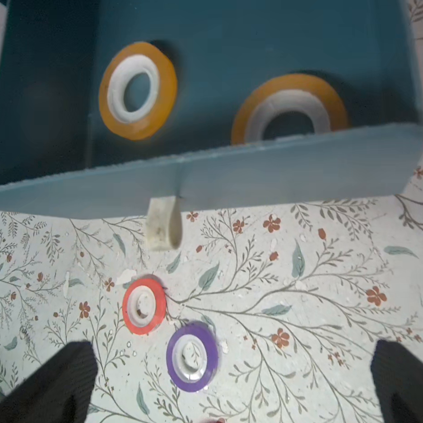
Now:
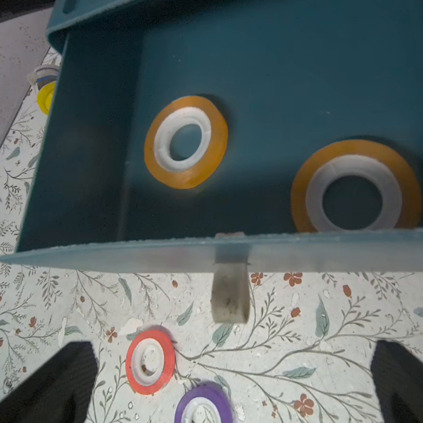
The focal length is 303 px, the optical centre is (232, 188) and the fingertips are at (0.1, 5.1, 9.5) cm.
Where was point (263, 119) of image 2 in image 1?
[214, 62]
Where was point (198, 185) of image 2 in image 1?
[151, 135]
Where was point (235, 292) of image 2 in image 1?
[164, 222]
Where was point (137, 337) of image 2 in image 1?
[131, 285]
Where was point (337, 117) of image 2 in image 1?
[282, 53]
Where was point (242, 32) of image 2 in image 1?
out of view
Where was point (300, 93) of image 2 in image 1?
[248, 31]
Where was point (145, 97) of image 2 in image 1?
[103, 49]
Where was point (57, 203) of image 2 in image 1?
[20, 155]
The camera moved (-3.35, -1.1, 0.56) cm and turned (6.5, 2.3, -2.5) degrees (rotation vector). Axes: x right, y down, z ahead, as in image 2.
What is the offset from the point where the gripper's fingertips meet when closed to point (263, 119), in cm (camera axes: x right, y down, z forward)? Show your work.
Match in image 1: (214, 62)
Lens distortion: small
With the camera's turn undone = (214, 62) rotated by (-6.5, -2.3, 2.5) degrees = (207, 99)
Parallax in x = 207 - 263 = -56 px
Pixels from centre = 207 - 232 = -25 px
Depth = (focal length * move right - pixels from centre * move ahead) / parallax = (303 * (-3.35) - (-25) * 0.56) / (-56) = (-1015.05 - (-14)) / (-56) = -1001.05 / (-56) = 17.9 cm
Right of the camera ≈ 1.8 cm
Down from the camera ≈ -3.8 cm
Offset = (right, down, depth) - fingertips = (1.8, -3.8, 17.9) - (0.1, 5.1, 9.5) = (1.7, -8.9, 8.4) cm
If I closed now, would that point be between the fingertips? no
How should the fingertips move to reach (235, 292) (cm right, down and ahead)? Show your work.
Match in image 1: (164, 222)
Lens distortion: small
With the camera's turn undone = (164, 222) rotated by (-6.5, -2.3, 2.5) degrees = (147, 255)
Parallax in x = 147 - 235 = -88 px
Pixels from centre = 147 - 232 = -85 px
Depth = (focal length * move right - pixels from centre * move ahead) / parallax = (303 * (-3.35) - (-85) * 0.56) / (-88) = (-1015.05 - (-47.6)) / (-88) = -967.45 / (-88) = 11.0 cm
Right of the camera ≈ 0.1 cm
Down from the camera ≈ 3.5 cm
Offset = (right, down, depth) - fingertips = (0.1, 3.5, 11.0) - (0.1, 5.1, 9.5) = (0.0, -1.6, 1.5) cm
If I closed now, would that point be between the fingertips? no
